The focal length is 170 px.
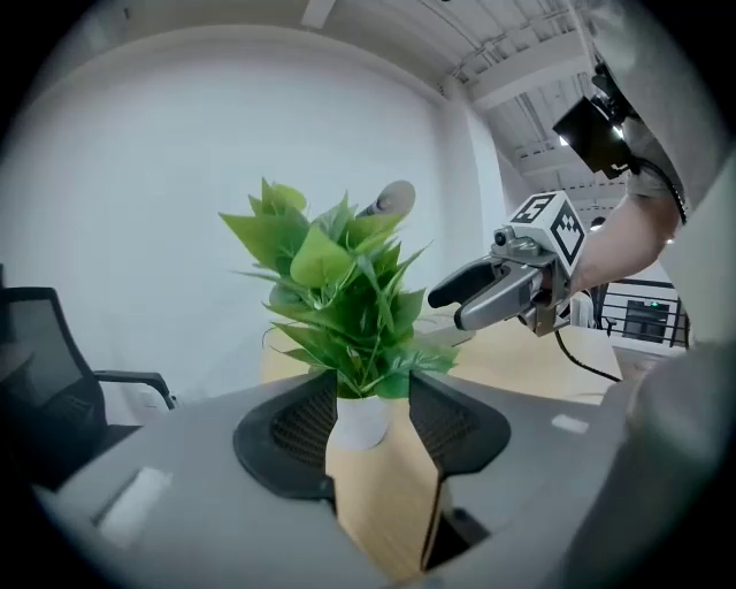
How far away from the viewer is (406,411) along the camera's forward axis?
223 millimetres

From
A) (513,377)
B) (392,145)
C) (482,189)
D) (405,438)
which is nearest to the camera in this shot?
(405,438)

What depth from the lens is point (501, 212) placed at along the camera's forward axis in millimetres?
1217

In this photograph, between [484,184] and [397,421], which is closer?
[397,421]

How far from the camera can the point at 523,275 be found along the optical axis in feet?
0.44

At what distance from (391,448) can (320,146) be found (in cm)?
108.5

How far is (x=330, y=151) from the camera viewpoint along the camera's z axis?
2.374ft

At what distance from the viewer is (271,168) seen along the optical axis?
2.008 feet

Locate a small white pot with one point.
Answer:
(362, 420)

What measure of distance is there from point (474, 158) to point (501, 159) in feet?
4.96

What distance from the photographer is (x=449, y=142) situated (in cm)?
113.2

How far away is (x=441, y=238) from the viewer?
1157mm

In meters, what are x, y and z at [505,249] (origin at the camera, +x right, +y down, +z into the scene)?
(0.159, -0.050, 0.172)

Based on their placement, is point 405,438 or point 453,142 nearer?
point 405,438

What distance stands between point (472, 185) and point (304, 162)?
1154 millimetres

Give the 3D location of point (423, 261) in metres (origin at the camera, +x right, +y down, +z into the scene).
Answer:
(0.344, -0.195, 1.088)

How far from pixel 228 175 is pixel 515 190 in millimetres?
3421

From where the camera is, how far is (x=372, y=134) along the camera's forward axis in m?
0.81
